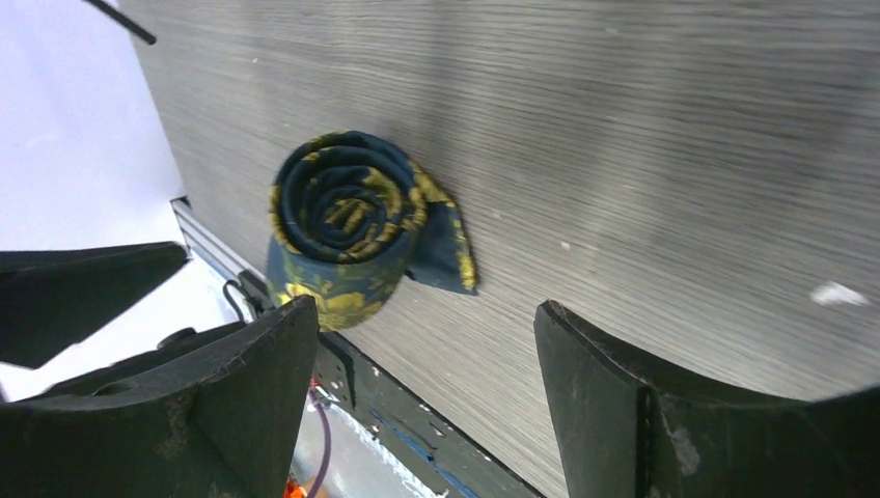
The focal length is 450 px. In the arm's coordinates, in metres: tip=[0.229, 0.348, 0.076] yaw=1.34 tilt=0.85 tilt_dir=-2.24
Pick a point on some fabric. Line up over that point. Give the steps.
Fabric: at (367, 228)
Where the gripper would land: (537, 241)
Gap right in the picture ≈ -0.068 m
Gap up in the picture ≈ -0.006 m (as if seen from straight overhead; perspective puts the point's pixel above the landing spot)
Picture right, in the arm's axes = (cos(yaw), sin(yaw)) = (cos(1.34), sin(1.34)) = (0.229, 0.973)
Picture up, in the arm's axes = (-sin(yaw), cos(yaw)) = (-0.973, 0.229)
Move = gap right × picture right + gap up × picture up = -0.068 × (0.229, 0.973) + (-0.006) × (-0.973, 0.229) = (-0.010, -0.068) m
Goal = tip + move = (0.229, 0.348) + (-0.010, -0.068) = (0.219, 0.280) m
Length of the move = √((-0.010)² + (-0.068)²) = 0.069 m
Lined up to begin with (within 0.02 m)? 0.069 ≥ 0.02, so no
